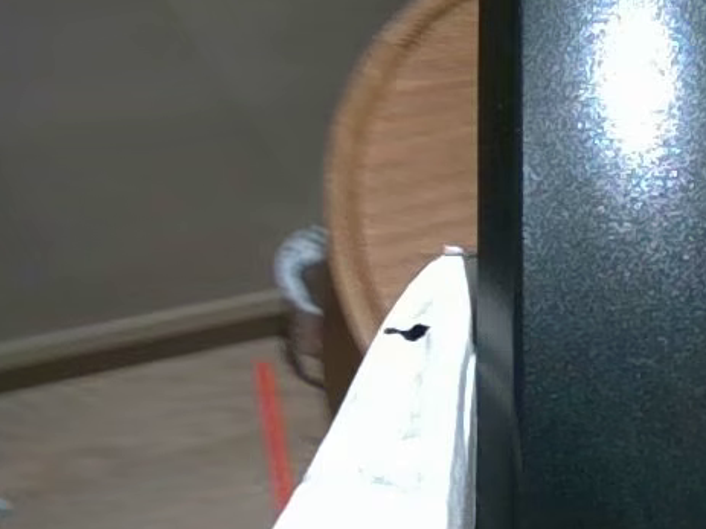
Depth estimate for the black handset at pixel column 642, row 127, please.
9.7 centimeters from the camera.
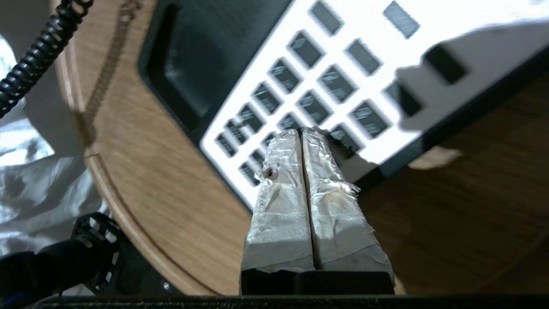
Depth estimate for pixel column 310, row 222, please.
8.4 centimeters from the camera.
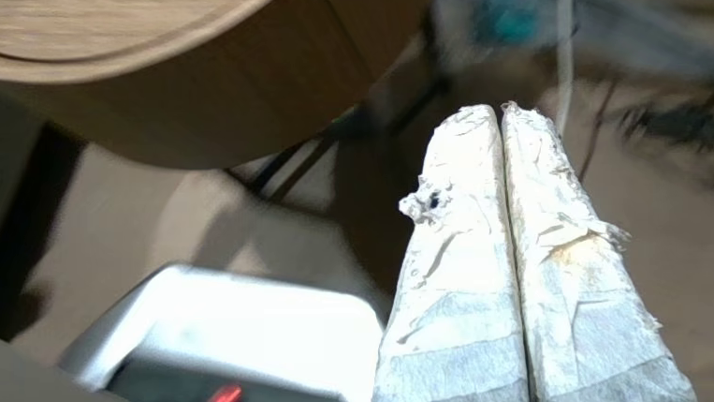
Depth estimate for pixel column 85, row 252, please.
111.8 centimeters from the camera.
